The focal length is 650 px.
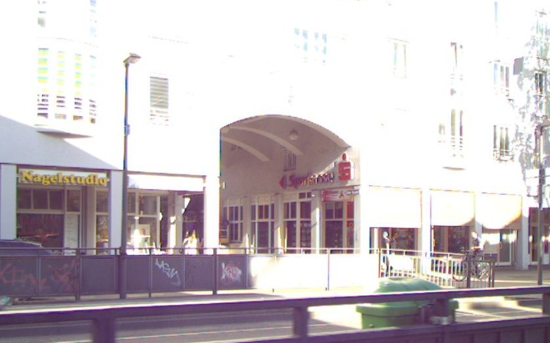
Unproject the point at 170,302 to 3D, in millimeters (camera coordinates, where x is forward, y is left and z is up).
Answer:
(10720, 1762, -2122)

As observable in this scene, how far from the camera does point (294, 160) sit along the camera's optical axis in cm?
2950

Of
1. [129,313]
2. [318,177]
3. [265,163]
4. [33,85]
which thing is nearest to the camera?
[129,313]

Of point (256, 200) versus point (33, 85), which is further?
point (256, 200)

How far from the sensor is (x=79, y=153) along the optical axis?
64.5 feet

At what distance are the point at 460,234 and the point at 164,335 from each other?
26.9 m

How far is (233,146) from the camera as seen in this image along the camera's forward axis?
112 feet

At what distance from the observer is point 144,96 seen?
833 inches

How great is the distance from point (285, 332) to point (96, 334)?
9.01 feet

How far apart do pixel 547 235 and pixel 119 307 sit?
3251 cm

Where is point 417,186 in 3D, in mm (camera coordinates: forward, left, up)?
(27759, -5995, -623)

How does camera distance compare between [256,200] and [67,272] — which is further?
[256,200]

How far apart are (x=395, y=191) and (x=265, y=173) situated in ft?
23.2

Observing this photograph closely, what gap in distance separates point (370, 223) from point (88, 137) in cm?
1479

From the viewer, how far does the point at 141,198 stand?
76.9 ft

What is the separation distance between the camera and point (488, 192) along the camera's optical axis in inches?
1193

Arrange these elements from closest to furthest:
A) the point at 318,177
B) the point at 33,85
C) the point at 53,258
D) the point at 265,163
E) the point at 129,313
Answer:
the point at 129,313 < the point at 53,258 < the point at 33,85 < the point at 318,177 < the point at 265,163

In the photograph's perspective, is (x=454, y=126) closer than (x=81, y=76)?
No

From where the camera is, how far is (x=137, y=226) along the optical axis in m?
25.3

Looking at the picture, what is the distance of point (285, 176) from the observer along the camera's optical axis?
30004mm

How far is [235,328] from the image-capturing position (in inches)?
388

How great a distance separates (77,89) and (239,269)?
358 inches

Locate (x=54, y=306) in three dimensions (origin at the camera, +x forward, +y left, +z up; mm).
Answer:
(9701, 3408, -1992)
